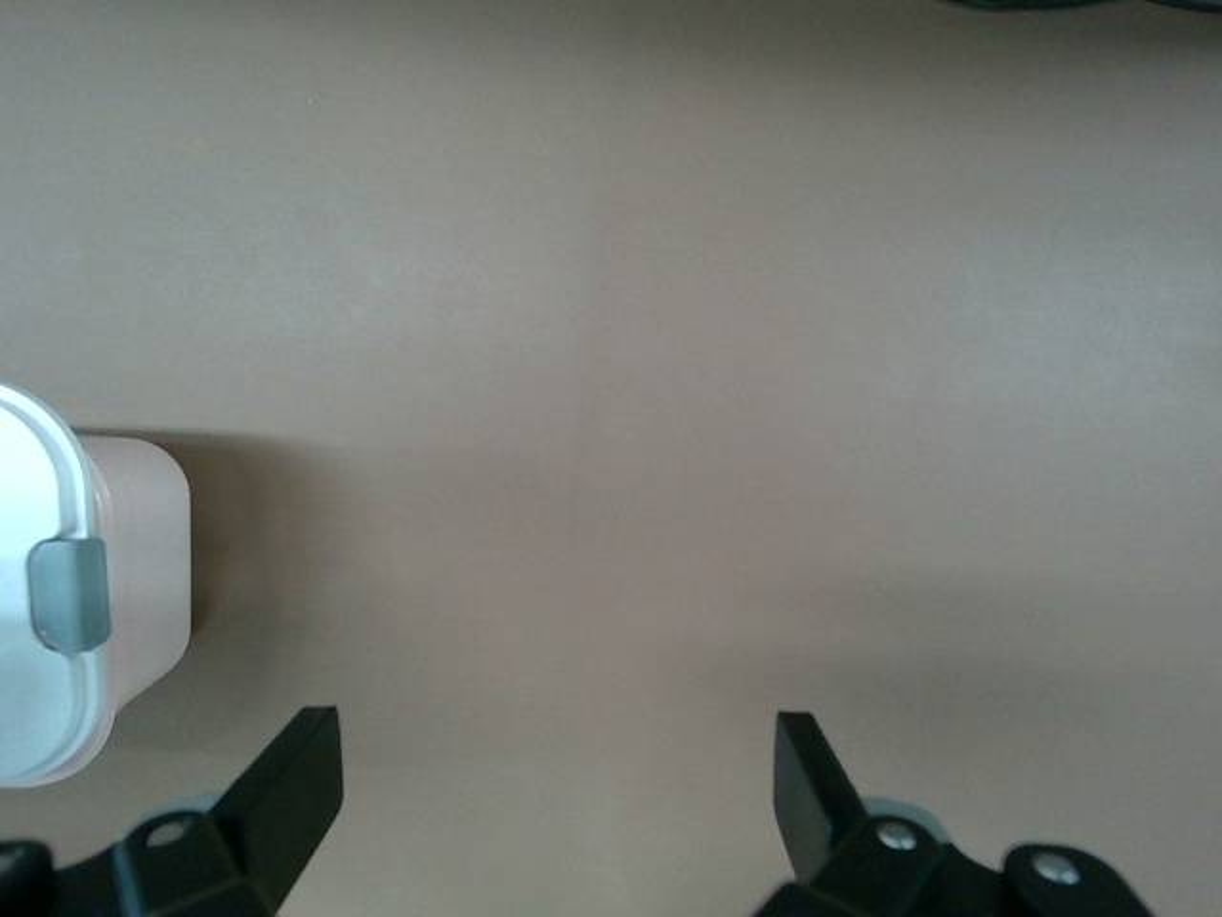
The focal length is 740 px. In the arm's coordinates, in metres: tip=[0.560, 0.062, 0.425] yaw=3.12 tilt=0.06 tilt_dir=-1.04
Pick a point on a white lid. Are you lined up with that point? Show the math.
White lid: pixel (58, 707)
Going straight down, the gripper lands at: (614, 501)
Gap right in the image ≈ -0.329 m
Gap up in the image ≈ -0.099 m
Image right, in the arm's axes = (cos(yaw), sin(yaw)) = (cos(3.12), sin(3.12)) = (-1.000, 0.022)
Image up, in the arm's axes = (-sin(yaw), cos(yaw)) = (-0.022, -1.000)
Move = gap right × image right + gap up × image up = -0.329 × (-1.000, 0.022) + (-0.099) × (-0.022, -1.000) = (0.331, 0.092) m
Target = tip + move = (0.560, 0.062) + (0.331, 0.092) = (0.891, 0.154) m
Distance to move = √(0.331² + 0.092²) = 0.344 m
Lined up (within 0.02 m)? 0.344 ≥ 0.02, so no
